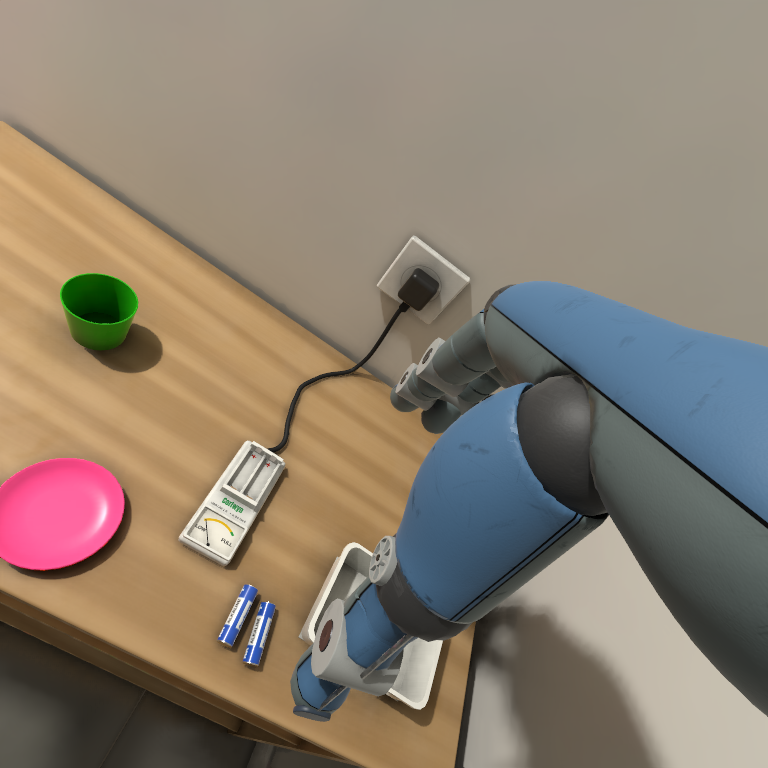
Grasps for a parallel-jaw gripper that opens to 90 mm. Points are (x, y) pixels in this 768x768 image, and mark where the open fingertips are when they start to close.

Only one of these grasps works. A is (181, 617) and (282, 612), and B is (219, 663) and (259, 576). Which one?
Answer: B

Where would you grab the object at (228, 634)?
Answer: [[218, 654], [249, 579]]

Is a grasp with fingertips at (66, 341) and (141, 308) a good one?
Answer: Yes

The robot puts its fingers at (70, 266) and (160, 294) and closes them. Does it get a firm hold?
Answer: No

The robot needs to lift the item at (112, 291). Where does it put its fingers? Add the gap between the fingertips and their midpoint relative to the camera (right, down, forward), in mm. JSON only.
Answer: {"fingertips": [[46, 311], [147, 322]], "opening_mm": 87, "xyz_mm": [-294, -69, 445]}

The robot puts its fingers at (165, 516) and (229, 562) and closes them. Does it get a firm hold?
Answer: No

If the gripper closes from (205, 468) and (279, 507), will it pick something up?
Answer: Yes

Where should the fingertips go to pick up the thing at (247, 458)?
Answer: [[204, 480], [267, 517]]

